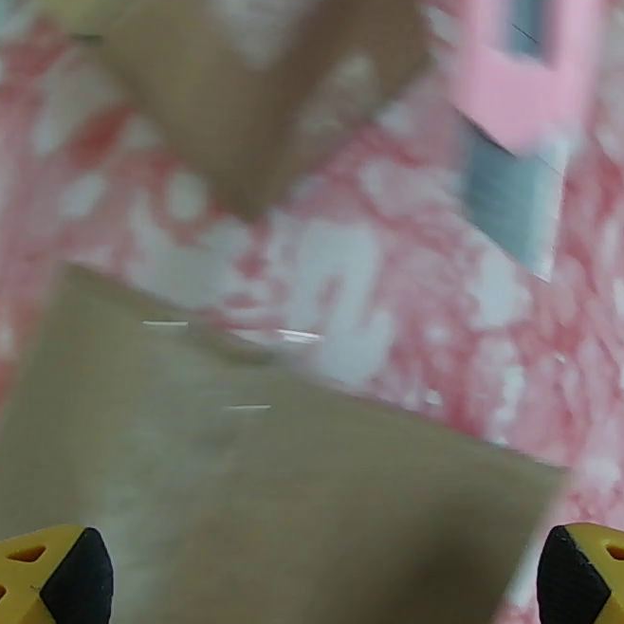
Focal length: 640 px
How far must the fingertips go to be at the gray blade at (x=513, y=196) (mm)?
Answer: 72
